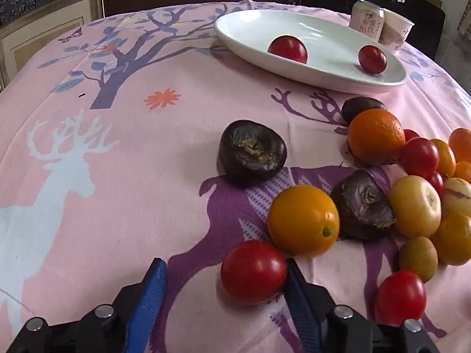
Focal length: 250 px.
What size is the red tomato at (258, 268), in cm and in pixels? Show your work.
Actual size ≈ 3.0 cm
Endpoints: (228, 296), (278, 251)
Size in pixels = √((278 − 228)² + (296 − 251)²) = 67 px
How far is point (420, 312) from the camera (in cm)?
8.9
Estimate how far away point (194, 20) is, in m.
0.354
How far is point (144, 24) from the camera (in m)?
0.347
